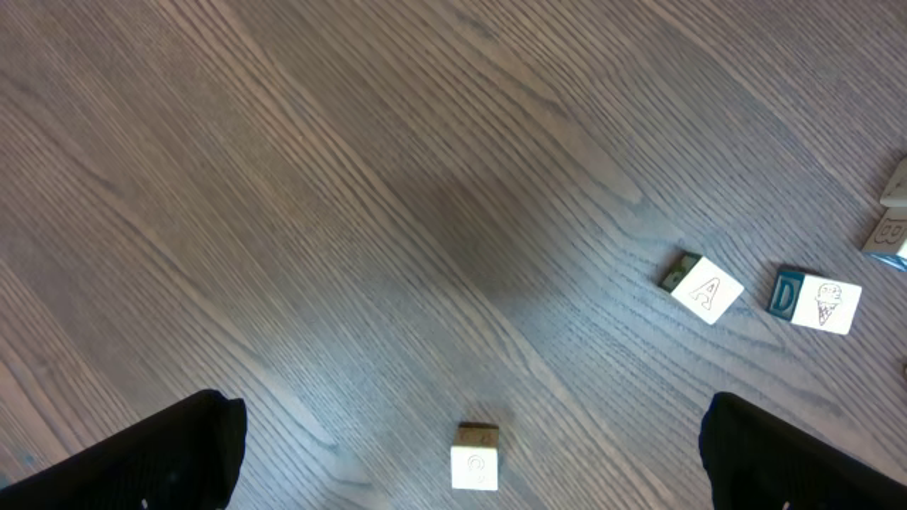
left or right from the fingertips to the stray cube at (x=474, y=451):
right
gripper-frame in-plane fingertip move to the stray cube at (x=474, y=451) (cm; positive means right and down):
(1.3, 17.5)
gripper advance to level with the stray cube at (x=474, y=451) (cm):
14.3
